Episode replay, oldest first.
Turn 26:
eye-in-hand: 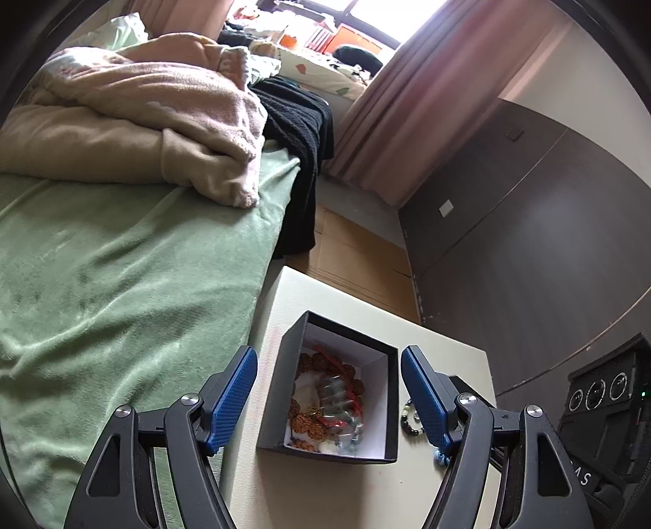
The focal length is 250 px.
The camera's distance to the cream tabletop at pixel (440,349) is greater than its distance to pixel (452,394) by 28.6 cm.
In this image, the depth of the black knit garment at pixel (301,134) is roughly 52.1 cm.
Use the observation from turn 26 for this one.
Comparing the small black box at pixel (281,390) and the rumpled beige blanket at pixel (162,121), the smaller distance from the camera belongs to the small black box.
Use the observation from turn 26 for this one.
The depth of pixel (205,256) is 25.2 cm.
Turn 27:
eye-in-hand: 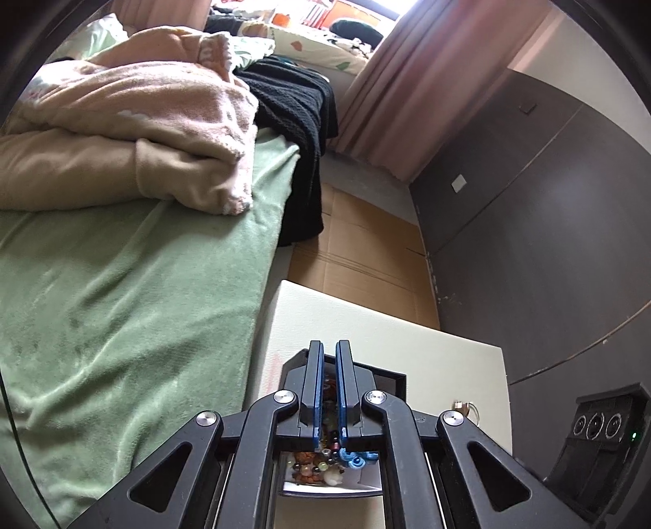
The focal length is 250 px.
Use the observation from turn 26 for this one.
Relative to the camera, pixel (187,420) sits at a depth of 6.1 cm.
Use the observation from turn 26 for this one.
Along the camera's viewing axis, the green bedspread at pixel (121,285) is 17.9 cm out.
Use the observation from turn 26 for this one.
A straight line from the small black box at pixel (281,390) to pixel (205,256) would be 16.7 cm long.
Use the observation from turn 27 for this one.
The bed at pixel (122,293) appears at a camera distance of 18.3 cm.
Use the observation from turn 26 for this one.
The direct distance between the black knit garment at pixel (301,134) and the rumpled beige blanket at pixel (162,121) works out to 36.2 cm.
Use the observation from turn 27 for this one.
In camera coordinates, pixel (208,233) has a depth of 26.5 cm.
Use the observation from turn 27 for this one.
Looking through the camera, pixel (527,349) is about 58.4 cm away.
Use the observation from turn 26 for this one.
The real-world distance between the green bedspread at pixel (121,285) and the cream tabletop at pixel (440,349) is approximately 43.0 cm.
